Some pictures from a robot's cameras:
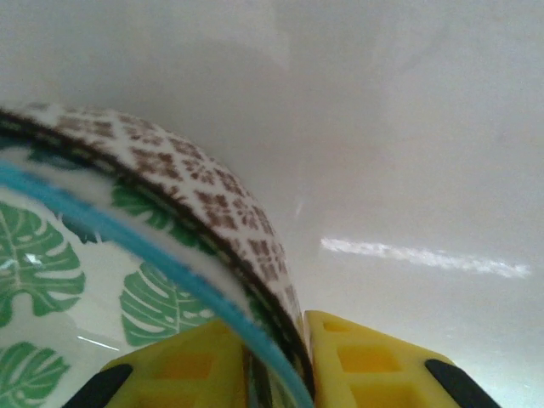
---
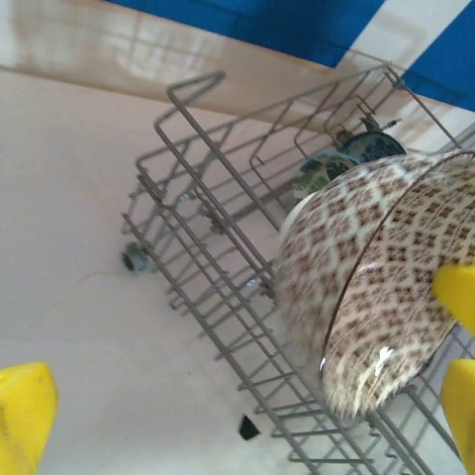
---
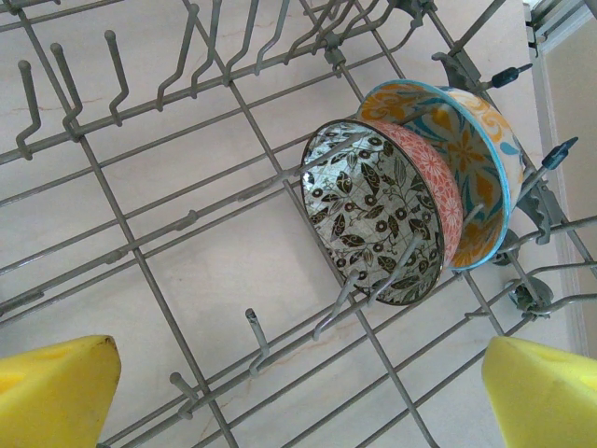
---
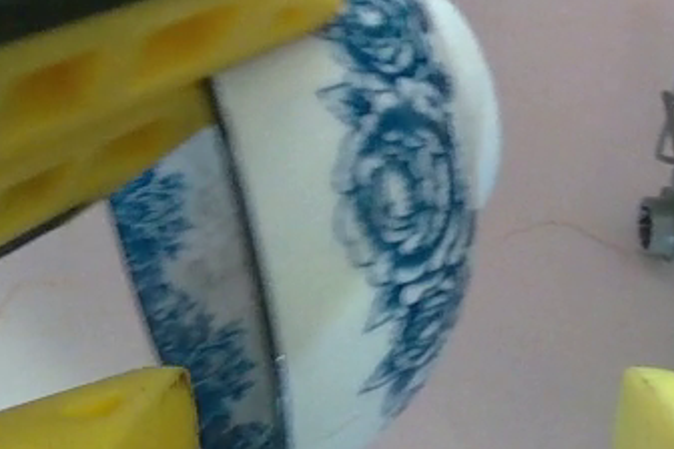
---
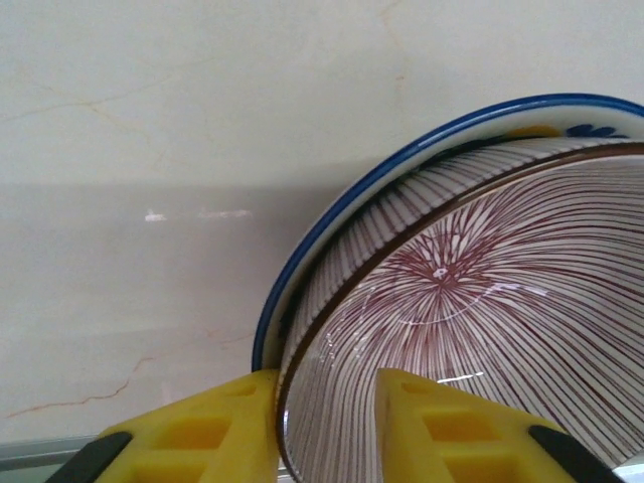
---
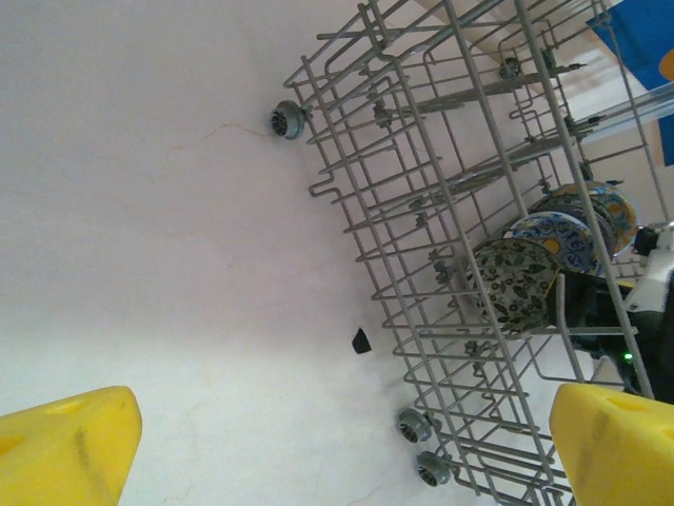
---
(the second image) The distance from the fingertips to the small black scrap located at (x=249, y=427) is 38 cm.
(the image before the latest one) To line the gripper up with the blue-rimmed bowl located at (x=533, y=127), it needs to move 4 cm right.
